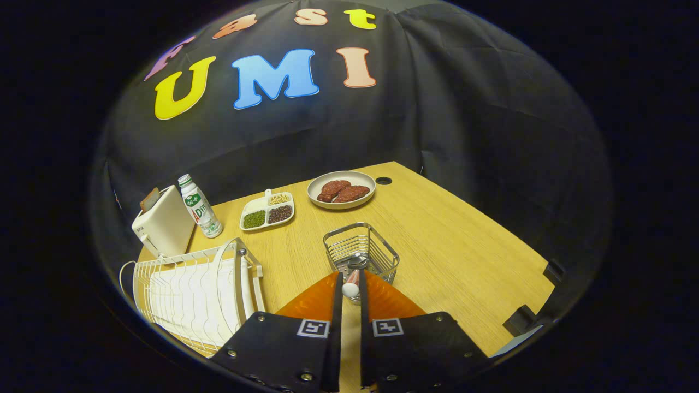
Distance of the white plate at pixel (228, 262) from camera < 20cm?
No.
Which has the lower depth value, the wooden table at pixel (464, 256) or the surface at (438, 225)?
The wooden table at pixel (464, 256).
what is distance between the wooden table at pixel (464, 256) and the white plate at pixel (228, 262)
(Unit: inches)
17.8in.
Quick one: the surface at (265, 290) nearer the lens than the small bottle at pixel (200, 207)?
Yes.
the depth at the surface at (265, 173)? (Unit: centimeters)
66.3cm.
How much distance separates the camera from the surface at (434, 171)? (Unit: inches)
33.2in.
